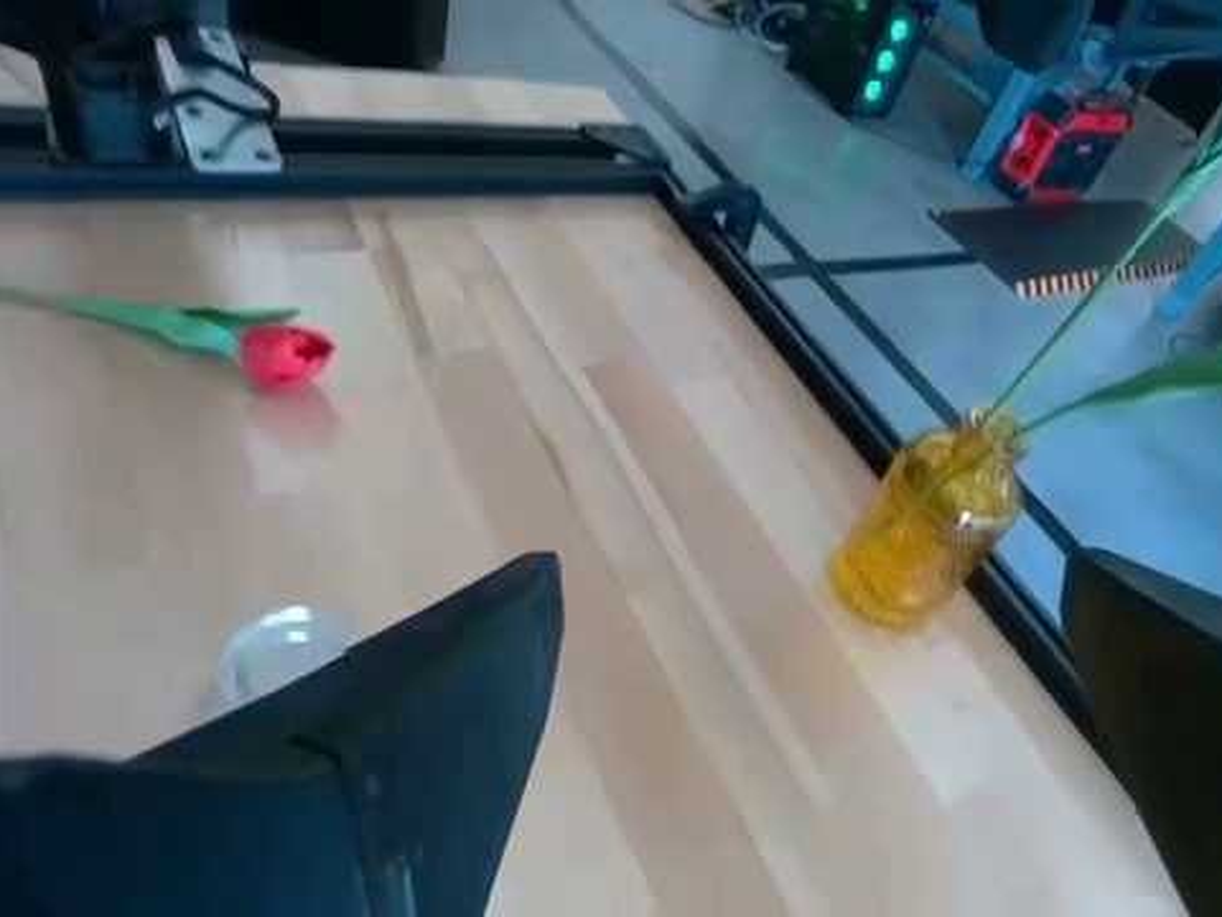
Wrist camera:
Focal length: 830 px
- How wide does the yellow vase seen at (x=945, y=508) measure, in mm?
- Width-wise, the yellow vase seen at (x=945, y=508) comes in at 60 mm.
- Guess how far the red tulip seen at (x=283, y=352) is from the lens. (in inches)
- The range from the camera to the red tulip seen at (x=283, y=352) is 16.1 in.
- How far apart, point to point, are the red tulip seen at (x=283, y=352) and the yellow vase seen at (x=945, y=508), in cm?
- distance from the red tulip seen at (x=283, y=352) to the yellow vase seen at (x=945, y=508) is roughly 33.4 cm
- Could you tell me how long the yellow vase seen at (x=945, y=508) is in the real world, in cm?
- Tip to tip, the yellow vase seen at (x=945, y=508) measures about 13.0 cm.
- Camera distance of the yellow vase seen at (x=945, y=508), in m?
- Seen from the camera, the yellow vase seen at (x=945, y=508) lies at a depth of 0.389 m.
